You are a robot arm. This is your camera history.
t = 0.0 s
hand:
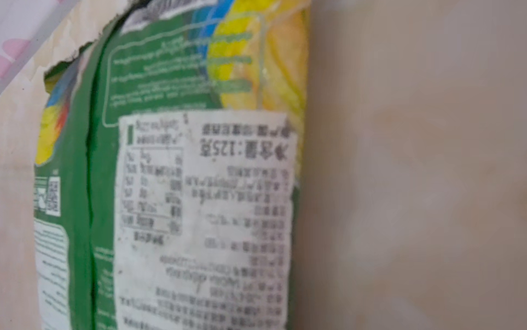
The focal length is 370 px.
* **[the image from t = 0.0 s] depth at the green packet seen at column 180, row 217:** 7.8 cm.
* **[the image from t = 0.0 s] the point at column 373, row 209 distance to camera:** 8.3 cm.
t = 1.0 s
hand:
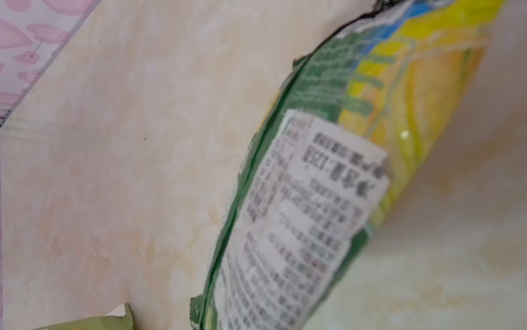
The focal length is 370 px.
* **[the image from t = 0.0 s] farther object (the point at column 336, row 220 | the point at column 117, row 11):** The point at column 117, row 11.
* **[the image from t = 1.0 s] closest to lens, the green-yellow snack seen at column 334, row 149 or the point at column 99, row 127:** The green-yellow snack seen at column 334, row 149.
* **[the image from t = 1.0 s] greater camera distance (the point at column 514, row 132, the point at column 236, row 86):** The point at column 236, row 86.
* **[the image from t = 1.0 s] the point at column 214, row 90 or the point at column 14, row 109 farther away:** The point at column 14, row 109.
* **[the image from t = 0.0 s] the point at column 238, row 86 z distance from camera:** 7.5 cm.
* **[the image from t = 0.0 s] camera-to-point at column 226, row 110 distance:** 7.6 cm.
